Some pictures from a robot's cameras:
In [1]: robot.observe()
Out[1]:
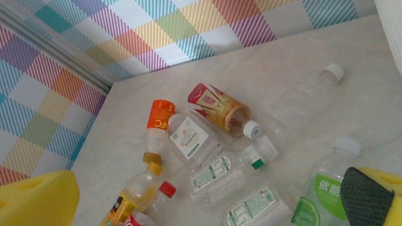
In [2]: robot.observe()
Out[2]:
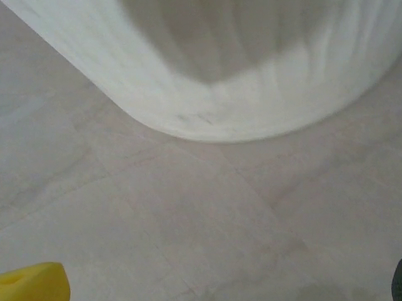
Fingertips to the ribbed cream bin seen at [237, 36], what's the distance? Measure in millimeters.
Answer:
73 mm
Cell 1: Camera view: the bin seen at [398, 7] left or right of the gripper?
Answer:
right
